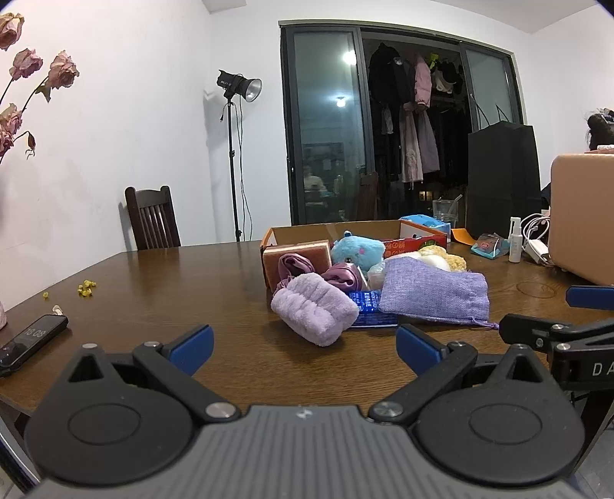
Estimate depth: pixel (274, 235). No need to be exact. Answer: 0.7 meters
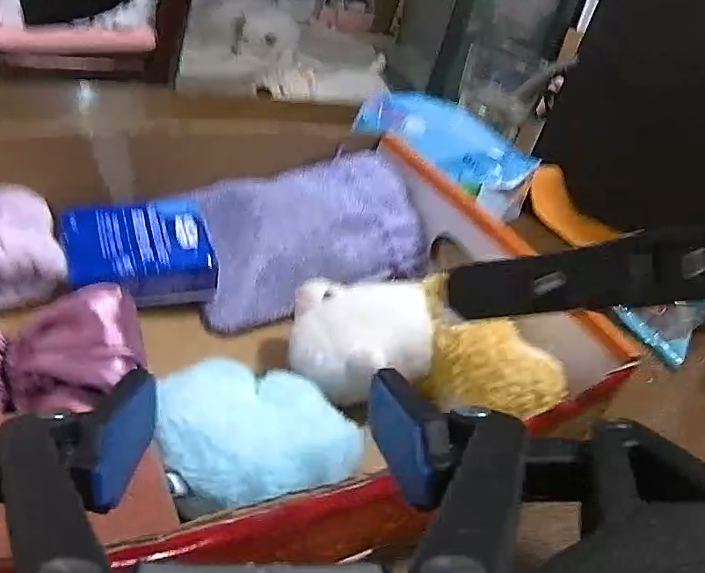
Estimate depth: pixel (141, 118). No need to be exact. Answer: 0.5 meters
